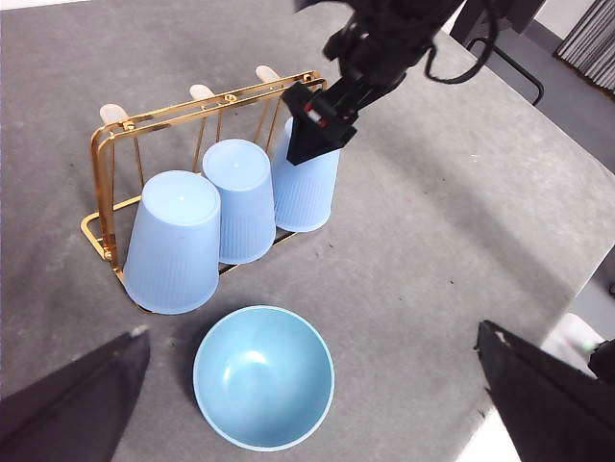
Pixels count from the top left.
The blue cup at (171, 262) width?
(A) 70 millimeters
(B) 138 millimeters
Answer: (A)
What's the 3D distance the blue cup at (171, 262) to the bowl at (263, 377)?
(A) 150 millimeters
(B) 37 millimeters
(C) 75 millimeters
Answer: (A)
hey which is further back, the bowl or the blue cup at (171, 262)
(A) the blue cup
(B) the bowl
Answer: (B)
